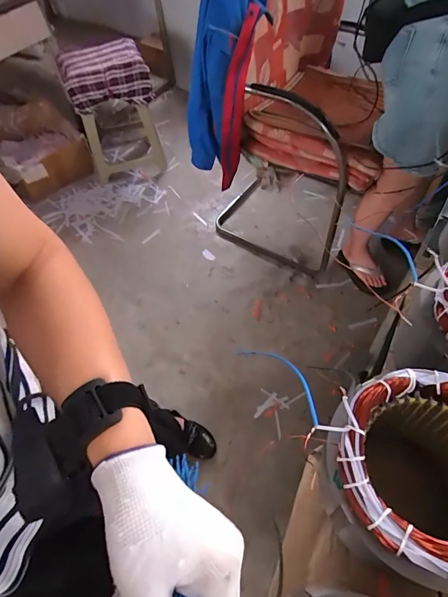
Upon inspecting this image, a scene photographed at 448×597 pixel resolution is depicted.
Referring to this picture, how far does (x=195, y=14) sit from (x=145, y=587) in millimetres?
2395

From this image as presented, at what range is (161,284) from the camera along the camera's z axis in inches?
63.04

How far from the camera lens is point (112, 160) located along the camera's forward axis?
202.2 centimetres

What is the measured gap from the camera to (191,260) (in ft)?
5.405

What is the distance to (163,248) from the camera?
1695 millimetres

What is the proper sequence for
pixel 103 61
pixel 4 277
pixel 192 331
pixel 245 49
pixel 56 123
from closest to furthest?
pixel 4 277, pixel 245 49, pixel 192 331, pixel 103 61, pixel 56 123

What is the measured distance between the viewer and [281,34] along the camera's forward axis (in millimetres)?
1148

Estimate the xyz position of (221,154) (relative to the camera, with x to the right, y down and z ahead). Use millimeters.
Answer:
(-11, -503, 1269)

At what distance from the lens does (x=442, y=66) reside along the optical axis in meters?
0.755

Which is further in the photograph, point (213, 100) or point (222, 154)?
point (222, 154)

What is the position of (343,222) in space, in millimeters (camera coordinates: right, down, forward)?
(539, -344, 1653)

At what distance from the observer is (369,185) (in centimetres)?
112.4

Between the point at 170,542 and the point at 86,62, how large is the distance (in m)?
1.928

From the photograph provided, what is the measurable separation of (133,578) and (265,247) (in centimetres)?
152.1

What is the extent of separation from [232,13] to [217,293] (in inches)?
36.50

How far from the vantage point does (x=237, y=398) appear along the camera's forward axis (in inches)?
51.91

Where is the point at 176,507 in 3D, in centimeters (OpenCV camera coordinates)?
(-2.9, 12.7, 22.9)

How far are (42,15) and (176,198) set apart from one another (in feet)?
3.132

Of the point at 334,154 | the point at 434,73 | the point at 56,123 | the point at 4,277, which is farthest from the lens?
the point at 56,123

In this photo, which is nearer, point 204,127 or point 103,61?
point 204,127

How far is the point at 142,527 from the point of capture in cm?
21.2

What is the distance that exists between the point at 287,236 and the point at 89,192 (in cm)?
102.8
